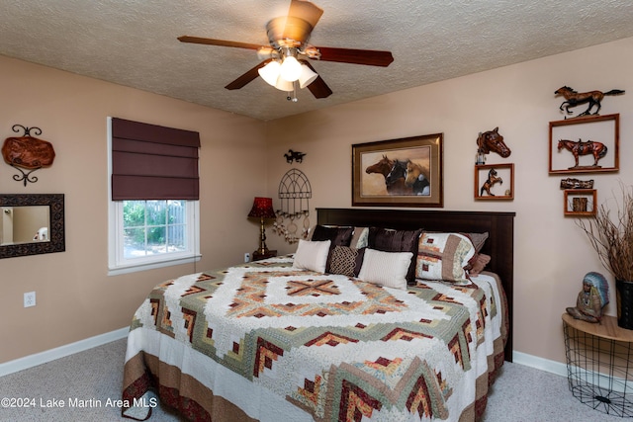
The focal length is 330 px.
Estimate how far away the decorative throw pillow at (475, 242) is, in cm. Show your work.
Edges: (463, 234), (488, 234)
True size ≈ 20.9 cm
Size in the image = 488 - 463 = 25 px
Depth = focal length · true size / size in the image = 330 · 20.9 / 25 = 275.9 cm
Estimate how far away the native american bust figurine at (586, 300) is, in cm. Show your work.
Edges: (600, 273), (575, 319)
True size ≈ 34.7 cm
Size in the image = √((600 - 575)² + (319 - 273)²) = 52 px
Depth = focal length · true size / size in the image = 330 · 34.7 / 52 = 220.2 cm
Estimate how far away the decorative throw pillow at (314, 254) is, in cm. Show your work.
Edges: (295, 251), (327, 258)
True size ≈ 28.9 cm
Size in the image = √((327 - 295)² + (258 - 251)²) = 33 px
Depth = focal length · true size / size in the image = 330 · 28.9 / 33 = 289.0 cm
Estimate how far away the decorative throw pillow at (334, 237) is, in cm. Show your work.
Edges: (311, 234), (352, 237)
True size ≈ 38.1 cm
Size in the image = √((352 - 311)² + (237 - 234)²) = 41 px
Depth = focal length · true size / size in the image = 330 · 38.1 / 41 = 306.7 cm
